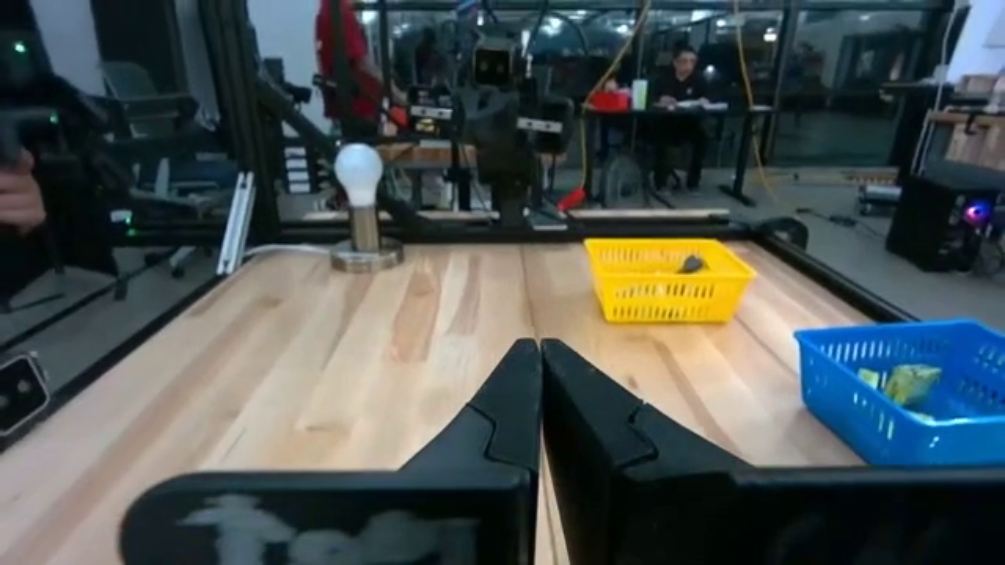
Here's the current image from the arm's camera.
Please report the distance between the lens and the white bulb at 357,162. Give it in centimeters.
about 63.1 centimeters
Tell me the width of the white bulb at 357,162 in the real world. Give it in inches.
about 2.1 inches
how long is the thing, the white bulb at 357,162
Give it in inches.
about 3.1 inches
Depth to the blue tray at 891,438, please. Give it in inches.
about 12.0 inches
